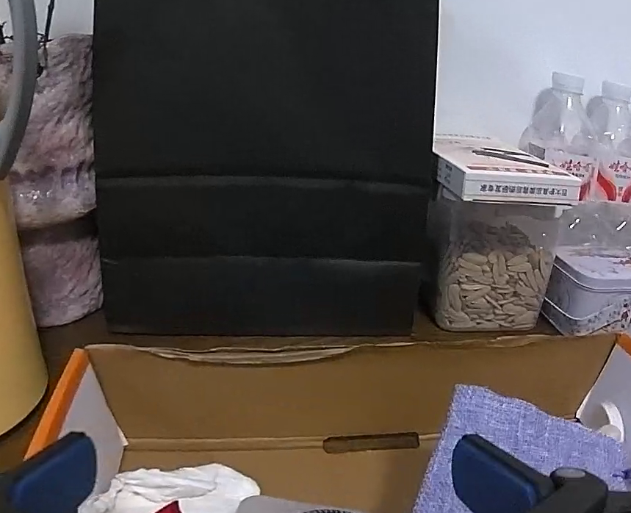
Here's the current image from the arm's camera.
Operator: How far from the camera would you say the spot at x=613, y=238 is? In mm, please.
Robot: About 518 millimetres.
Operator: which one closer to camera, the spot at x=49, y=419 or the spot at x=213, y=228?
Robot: The spot at x=49, y=419.
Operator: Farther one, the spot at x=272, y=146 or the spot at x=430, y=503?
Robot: The spot at x=272, y=146.
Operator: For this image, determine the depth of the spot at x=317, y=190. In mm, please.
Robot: About 411 millimetres.
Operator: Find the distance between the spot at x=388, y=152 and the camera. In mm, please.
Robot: About 403 millimetres.
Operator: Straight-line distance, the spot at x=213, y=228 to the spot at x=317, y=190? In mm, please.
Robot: About 85 millimetres.
